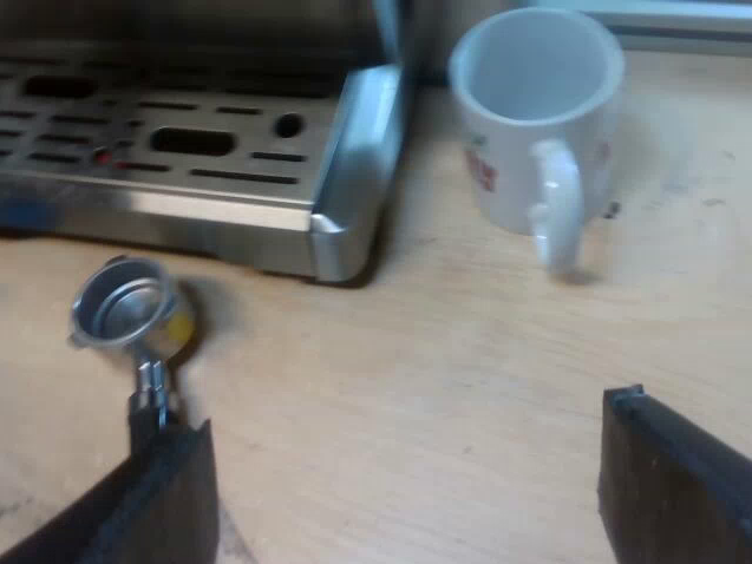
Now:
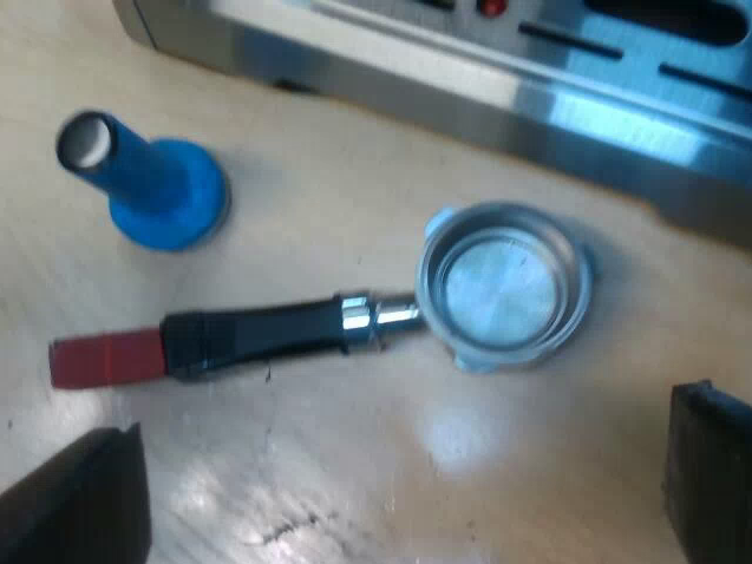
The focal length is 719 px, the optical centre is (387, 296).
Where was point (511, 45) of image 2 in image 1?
[112, 174]
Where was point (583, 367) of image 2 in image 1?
[196, 362]
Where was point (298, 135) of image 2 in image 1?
[20, 264]
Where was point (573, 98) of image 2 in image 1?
[145, 194]
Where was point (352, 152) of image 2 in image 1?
[55, 268]
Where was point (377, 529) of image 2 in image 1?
[57, 497]
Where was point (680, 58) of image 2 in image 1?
[200, 164]
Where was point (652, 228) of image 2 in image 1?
[238, 273]
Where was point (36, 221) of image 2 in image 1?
out of view
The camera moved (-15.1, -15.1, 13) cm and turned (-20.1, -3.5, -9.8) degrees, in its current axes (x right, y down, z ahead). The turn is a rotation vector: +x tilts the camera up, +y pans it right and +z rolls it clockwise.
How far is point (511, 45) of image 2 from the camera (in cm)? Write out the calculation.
In image 1: (112, 174)
Lens distortion: small
Without the rotation = (112, 174) rotated by (20.1, 3.5, 9.8) degrees = (176, -157)
Disparity in x = 176 − 511 = -335 px
Pixels from centre = 176 − 387 = -211 px
Depth = (focal length × move right − pixels from centre × move ahead) ÷ disparity = (719 × (-15.1) − (-211) × 13) ÷ (-335) = (-10856.9 − (-2743)) ÷ (-335) = -8113.9 ÷ (-335) = 24.2 cm
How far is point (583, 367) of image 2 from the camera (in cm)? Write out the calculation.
In image 1: (196, 362)
Lens distortion: small
Without the rotation = (196, 362) rotated by (20.1, 3.5, 9.8) degrees = (250, 76)
Disparity in x = 250 − 583 = -333 px
Pixels from centre = 250 − 387 = -137 px
Depth = (focal length × move right − pixels from centre × move ahead) ÷ disparity = (719 × (-15.1) − (-137) × 13) ÷ (-333) = (-10856.9 − (-1781)) ÷ (-333) = -9075.9 ÷ (-333) = 27.3 cm
